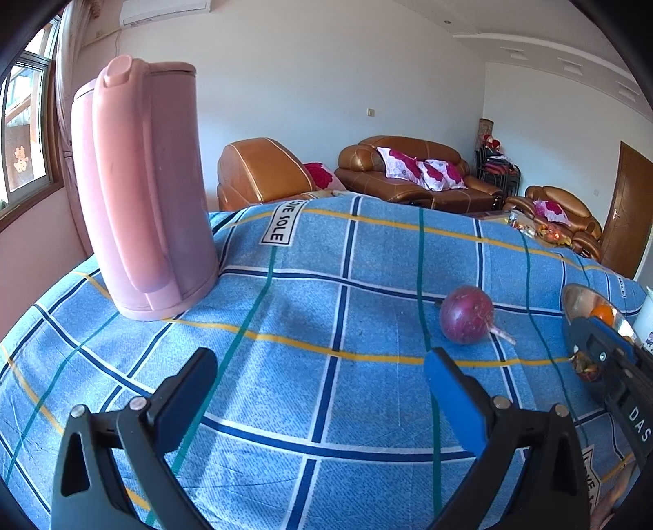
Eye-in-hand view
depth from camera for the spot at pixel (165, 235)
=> 17.4 cm.
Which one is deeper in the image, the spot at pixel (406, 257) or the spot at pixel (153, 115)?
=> The spot at pixel (406, 257).
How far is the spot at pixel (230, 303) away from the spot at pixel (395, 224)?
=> 19.4 cm.
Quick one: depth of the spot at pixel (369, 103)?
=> 219.5 cm.
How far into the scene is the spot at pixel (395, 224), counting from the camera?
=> 26.8 cm.
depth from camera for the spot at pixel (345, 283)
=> 24.2 cm.
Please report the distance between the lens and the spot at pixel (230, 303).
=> 22.9 cm.
